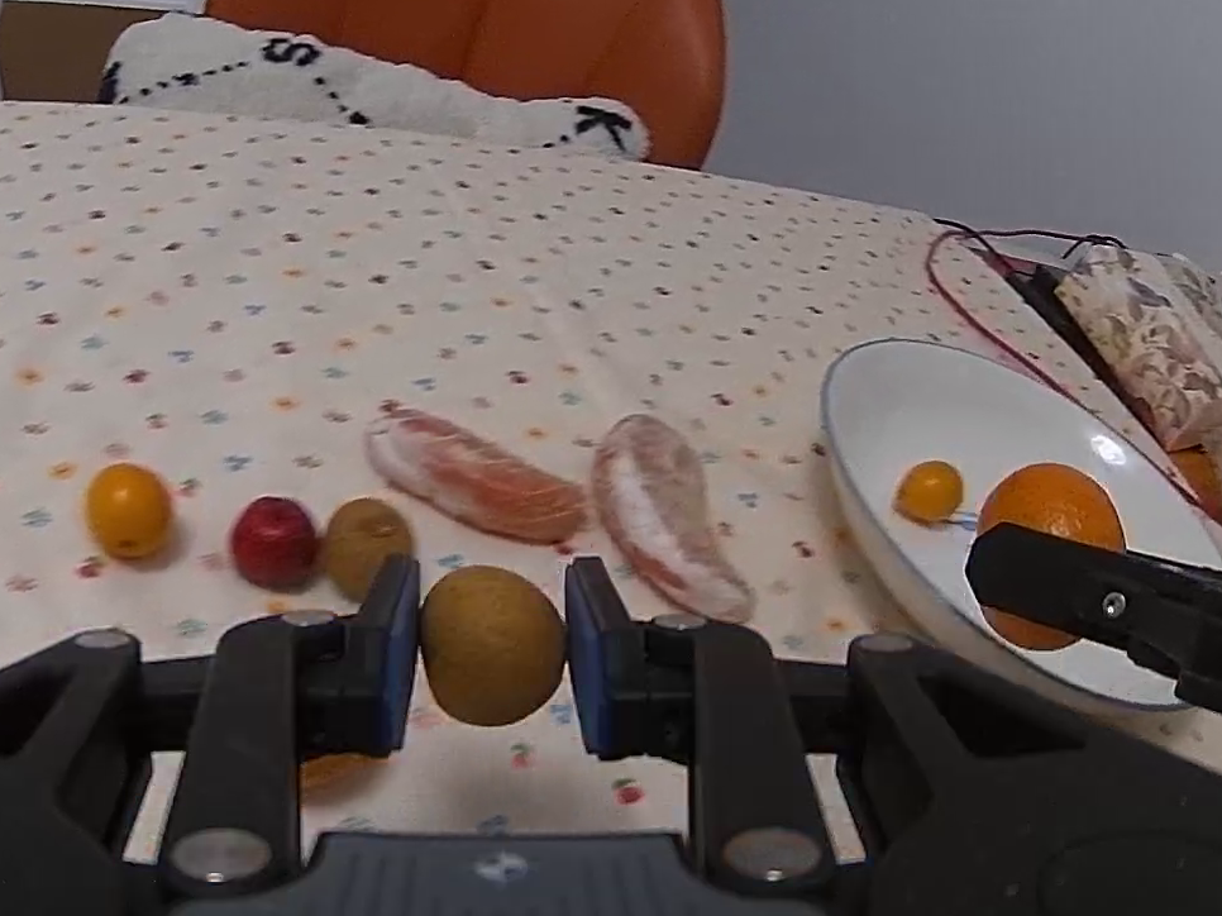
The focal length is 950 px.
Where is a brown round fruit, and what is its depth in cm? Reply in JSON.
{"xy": [492, 638], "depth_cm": 13.5}
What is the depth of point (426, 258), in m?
0.424
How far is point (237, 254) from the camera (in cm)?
38.8
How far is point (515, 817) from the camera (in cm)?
20.9
